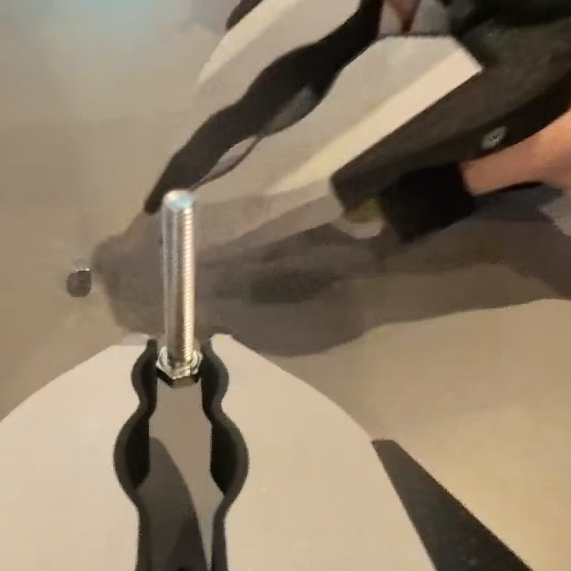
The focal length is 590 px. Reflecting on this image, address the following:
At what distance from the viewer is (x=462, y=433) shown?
18.7 centimetres

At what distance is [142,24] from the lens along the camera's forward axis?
1.015 feet

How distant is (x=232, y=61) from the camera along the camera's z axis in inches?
7.41

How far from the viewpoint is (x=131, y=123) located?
0.851ft
